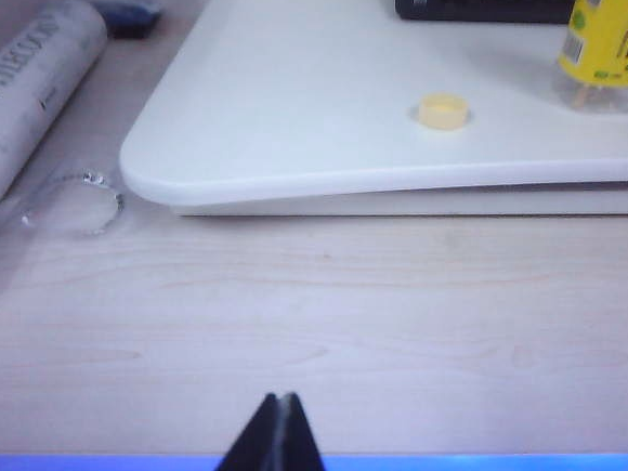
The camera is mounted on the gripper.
The bottle at column 618, row 33: still ahead of the fingertips after they advance 40 centimeters in the direction they face? Reply YES or NO.
NO
How much should the hand move in the plane at right angles to the fingers to point right at the bottle at column 618, row 33 in centimetres?
right 19.3 centimeters and up 2.6 centimeters
